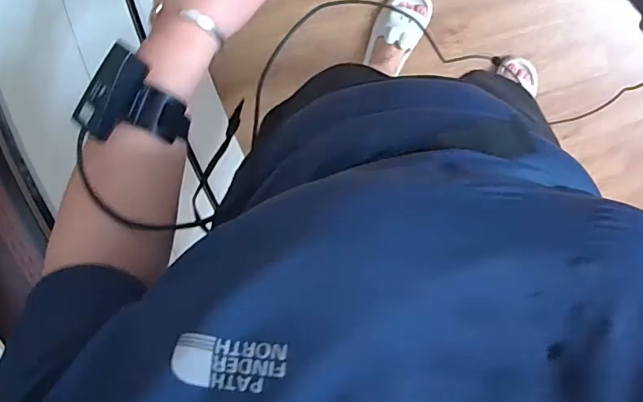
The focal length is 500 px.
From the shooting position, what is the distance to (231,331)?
19.1 cm

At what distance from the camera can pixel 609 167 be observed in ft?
4.693

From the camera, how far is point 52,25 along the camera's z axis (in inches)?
29.25

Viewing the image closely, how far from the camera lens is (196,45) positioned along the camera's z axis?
14.90 inches

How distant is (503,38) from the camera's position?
48.71 inches

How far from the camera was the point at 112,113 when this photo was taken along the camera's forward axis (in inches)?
13.44

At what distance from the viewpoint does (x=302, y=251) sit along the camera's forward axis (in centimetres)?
20.9

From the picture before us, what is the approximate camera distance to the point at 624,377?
0.551 feet

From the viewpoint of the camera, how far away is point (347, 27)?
1.275m
